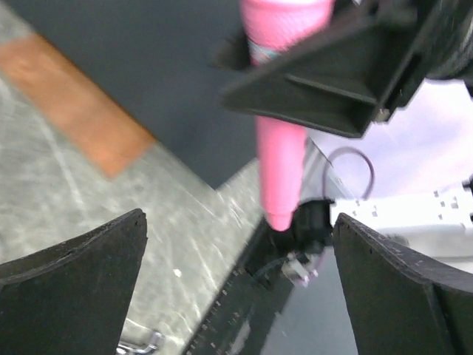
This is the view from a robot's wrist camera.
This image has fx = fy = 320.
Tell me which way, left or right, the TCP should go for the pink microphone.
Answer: Right
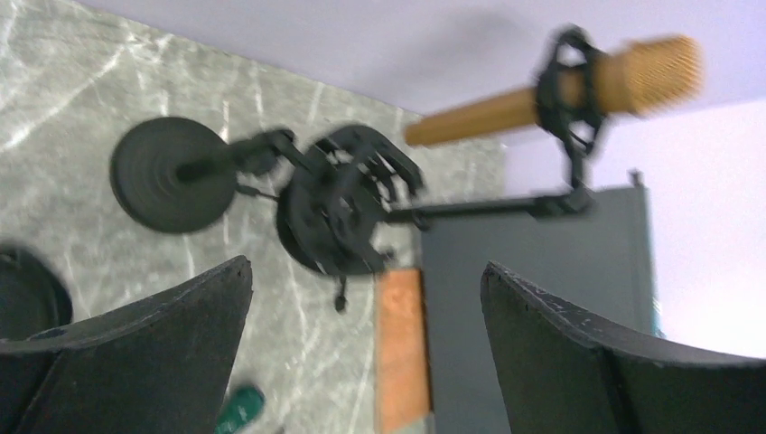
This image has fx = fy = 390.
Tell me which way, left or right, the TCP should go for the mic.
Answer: Right
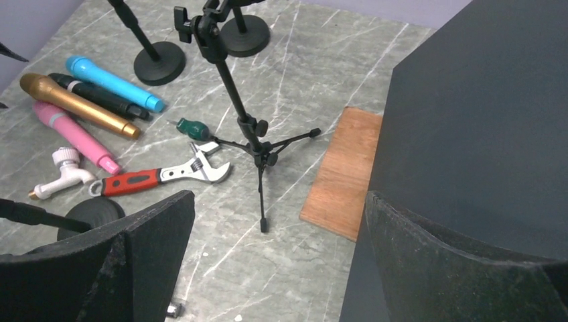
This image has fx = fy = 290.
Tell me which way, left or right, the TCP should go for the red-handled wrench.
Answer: Left
